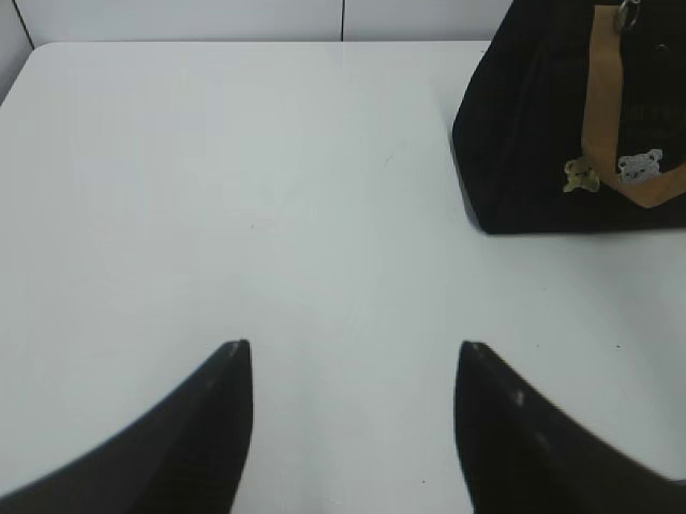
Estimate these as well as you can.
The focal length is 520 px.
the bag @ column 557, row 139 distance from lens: 39.3 cm
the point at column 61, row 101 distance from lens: 56.7 cm
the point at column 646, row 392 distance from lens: 36.9 cm
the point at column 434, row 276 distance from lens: 42.9 cm
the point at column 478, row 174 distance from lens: 46.1 cm
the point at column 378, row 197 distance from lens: 49.1 cm
